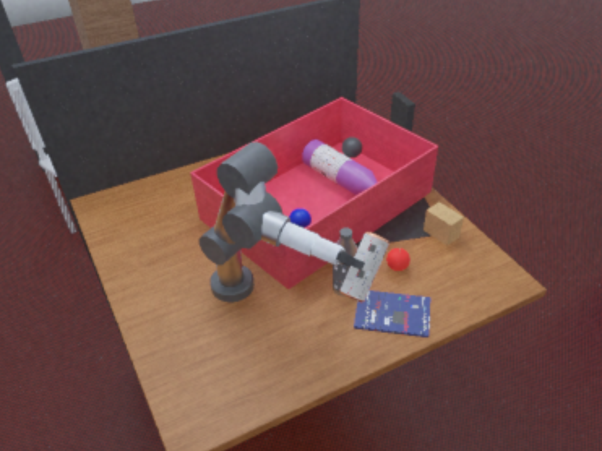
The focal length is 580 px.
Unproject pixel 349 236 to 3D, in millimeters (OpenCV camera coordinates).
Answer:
(118, 26, 1385)

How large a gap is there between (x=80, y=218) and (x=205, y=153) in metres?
0.453

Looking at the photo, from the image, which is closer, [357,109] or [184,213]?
[184,213]

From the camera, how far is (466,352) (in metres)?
2.456

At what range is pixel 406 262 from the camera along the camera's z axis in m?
1.529

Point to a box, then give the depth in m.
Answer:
(443, 224), 1.604 m

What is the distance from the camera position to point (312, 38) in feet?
6.255

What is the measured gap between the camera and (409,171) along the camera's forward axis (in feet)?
5.457

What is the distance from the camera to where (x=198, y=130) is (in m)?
1.910

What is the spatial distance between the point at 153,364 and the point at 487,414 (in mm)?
1456

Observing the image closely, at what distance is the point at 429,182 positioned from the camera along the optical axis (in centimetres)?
178.0

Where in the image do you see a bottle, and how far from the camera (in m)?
(338,167), 1.797 m

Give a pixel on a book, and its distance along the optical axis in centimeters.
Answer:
[393, 313], 143.7 centimeters

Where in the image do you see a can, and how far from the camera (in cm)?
(364, 276), 112.9 cm

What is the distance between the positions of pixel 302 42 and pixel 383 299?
2.971 feet

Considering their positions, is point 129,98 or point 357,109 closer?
point 129,98

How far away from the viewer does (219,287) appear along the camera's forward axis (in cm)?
148.9

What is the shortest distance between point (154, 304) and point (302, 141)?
2.386 feet

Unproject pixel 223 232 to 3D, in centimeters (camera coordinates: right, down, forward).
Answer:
(-17.9, 1.8, 135.0)

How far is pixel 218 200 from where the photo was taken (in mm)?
1588
